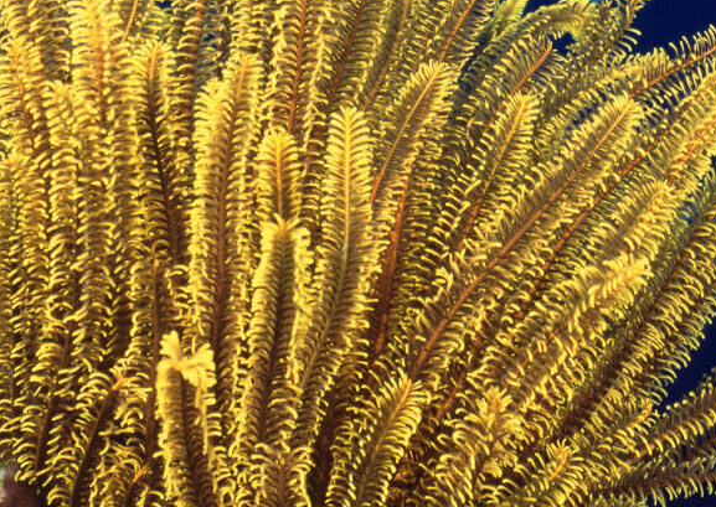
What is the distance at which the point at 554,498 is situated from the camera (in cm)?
209

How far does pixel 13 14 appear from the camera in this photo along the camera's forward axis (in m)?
2.04

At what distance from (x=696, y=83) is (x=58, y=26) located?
1669 millimetres

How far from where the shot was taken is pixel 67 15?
218 cm

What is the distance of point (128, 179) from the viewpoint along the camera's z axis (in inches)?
70.4

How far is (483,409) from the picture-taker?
1.83 meters

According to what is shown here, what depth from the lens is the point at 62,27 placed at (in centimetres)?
215

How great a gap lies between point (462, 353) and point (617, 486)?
63cm

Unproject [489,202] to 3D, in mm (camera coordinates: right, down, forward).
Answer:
(328, -129, 2108)

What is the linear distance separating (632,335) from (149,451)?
1.20 metres

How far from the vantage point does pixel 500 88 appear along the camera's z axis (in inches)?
91.0

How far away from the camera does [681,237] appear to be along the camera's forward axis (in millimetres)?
2197

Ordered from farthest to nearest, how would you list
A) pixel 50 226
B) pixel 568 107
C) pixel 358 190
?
pixel 568 107 > pixel 50 226 > pixel 358 190

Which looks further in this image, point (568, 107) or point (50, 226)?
point (568, 107)

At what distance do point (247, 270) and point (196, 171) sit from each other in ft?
0.78

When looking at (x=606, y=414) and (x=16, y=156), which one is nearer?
(x=16, y=156)

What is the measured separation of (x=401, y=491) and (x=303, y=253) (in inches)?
31.8

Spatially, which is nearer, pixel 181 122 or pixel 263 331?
pixel 263 331

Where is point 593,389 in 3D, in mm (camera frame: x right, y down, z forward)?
(599, 344, 2185)

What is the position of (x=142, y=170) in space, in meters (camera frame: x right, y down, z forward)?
(-0.46, -0.18, 1.78)

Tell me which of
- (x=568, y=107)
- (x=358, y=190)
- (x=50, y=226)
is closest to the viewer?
(x=358, y=190)

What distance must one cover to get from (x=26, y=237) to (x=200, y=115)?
1.86 feet

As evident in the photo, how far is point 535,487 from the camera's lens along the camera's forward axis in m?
2.07
